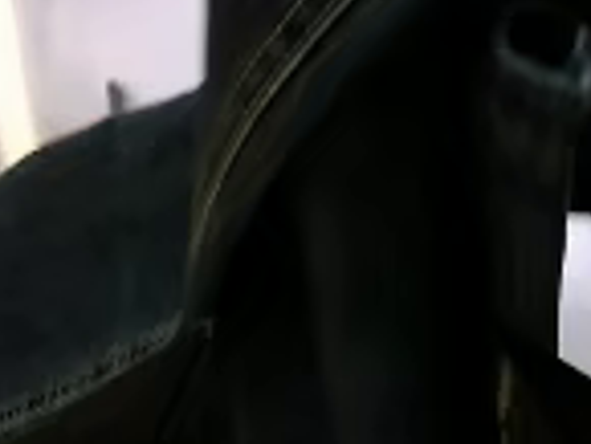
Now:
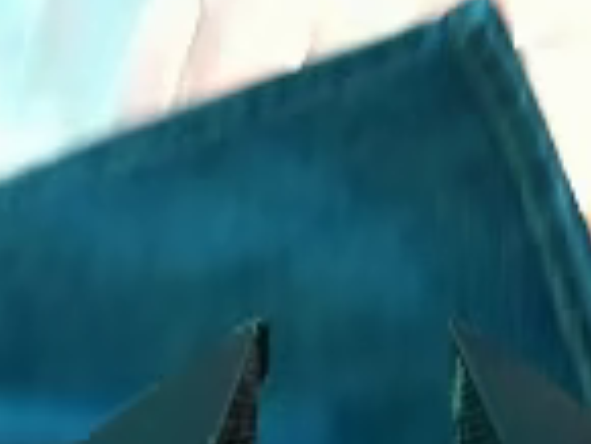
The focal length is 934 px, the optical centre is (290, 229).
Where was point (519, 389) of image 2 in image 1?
on the gripper
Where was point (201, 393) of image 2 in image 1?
on the gripper
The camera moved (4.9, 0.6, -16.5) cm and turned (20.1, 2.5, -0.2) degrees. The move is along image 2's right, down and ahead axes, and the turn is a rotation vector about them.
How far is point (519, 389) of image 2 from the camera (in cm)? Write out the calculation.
Same point in image 1: it moves with the camera, so can't triangulate
Estimated depth ≈ 14.3 cm
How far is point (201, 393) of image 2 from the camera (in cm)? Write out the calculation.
Same point in image 1: it moves with the camera, so can't triangulate
Estimated depth ≈ 14.1 cm
